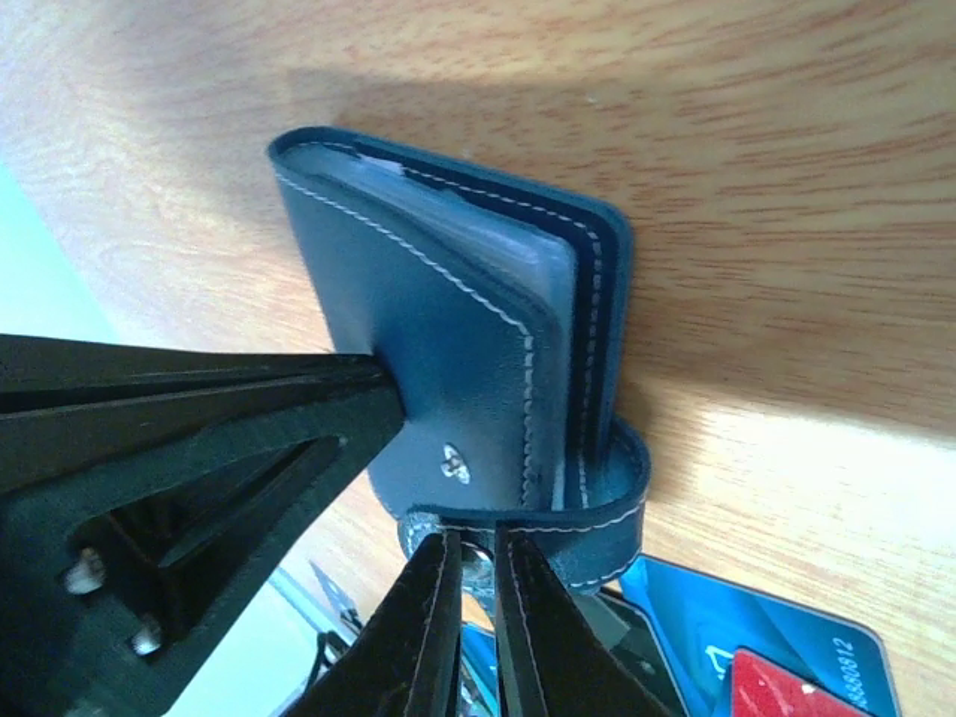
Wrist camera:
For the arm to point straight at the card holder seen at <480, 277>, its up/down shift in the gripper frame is 4.5 cm up.
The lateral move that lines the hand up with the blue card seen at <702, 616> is 4.6 cm right.
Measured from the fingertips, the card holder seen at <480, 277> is 4.6 cm away.
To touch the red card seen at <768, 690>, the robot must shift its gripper 5.7 cm right, 3.7 cm down and 0.3 cm forward.
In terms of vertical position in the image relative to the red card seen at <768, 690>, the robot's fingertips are further up.
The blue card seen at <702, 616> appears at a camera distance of 11.8 cm.
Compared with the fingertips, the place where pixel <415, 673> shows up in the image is lower.
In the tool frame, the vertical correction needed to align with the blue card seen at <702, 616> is 2.7 cm down.
